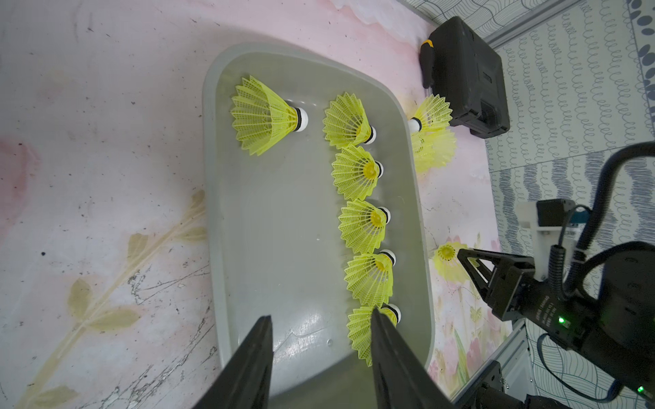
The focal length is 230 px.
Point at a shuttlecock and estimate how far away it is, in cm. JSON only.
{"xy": [264, 117], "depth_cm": 21.6}
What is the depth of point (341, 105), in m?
0.295
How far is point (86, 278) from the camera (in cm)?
16.8
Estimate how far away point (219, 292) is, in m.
0.160
